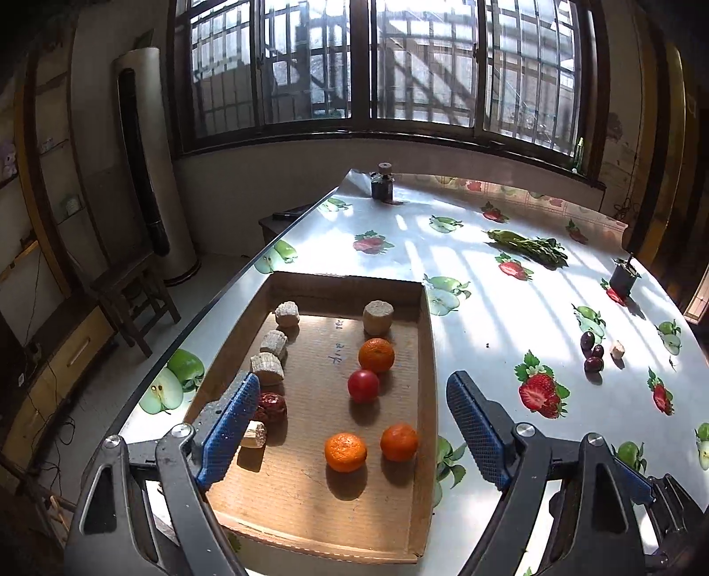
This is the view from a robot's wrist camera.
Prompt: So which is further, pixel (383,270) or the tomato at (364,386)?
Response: Pixel (383,270).

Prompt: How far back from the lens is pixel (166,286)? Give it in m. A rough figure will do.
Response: 1.65 m.

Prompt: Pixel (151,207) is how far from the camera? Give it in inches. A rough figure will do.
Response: 51 in.

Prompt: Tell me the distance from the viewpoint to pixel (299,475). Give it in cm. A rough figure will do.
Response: 19 cm.

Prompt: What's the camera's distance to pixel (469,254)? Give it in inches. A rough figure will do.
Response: 18 in.

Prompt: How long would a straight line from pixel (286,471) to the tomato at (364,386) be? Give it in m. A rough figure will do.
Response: 0.10 m.

